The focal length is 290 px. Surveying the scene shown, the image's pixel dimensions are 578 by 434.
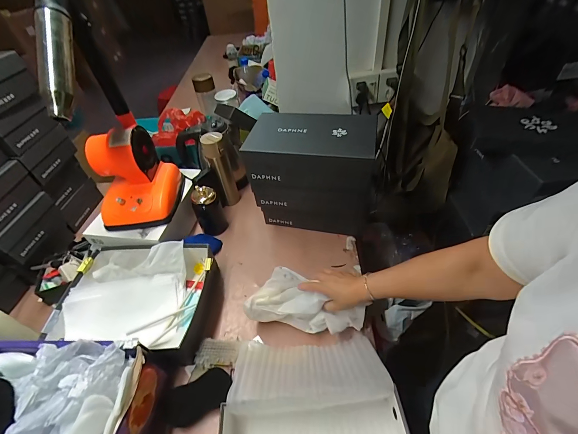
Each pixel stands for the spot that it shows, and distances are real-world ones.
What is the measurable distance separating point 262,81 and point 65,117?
0.874m

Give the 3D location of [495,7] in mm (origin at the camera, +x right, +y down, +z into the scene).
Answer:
(501, -508, 692)

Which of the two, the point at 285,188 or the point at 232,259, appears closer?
the point at 285,188

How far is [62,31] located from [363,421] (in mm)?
874

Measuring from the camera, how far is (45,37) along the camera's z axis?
49.7 centimetres

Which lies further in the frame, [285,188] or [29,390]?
[285,188]

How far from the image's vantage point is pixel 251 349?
1.981ft

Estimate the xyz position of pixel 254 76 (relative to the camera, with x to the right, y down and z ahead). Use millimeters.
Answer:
(-151, -609, 1240)

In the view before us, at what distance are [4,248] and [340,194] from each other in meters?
0.811

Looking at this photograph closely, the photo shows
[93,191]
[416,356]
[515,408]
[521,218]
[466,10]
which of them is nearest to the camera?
[515,408]

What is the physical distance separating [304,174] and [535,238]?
0.450m

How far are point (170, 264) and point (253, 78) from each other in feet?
2.917

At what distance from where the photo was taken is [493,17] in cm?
71.2

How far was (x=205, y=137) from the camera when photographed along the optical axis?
2.582 ft

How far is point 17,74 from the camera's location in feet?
2.297

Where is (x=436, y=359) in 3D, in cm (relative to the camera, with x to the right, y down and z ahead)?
(58.1, 56.1, 112.5)

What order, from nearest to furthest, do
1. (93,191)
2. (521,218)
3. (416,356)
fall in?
(521,218) < (93,191) < (416,356)

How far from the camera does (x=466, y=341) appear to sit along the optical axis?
1127mm

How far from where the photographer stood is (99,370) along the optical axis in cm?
45.5

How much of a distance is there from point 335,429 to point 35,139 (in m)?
0.978

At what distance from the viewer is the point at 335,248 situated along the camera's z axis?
2.727 ft

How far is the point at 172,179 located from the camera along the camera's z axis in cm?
83.7
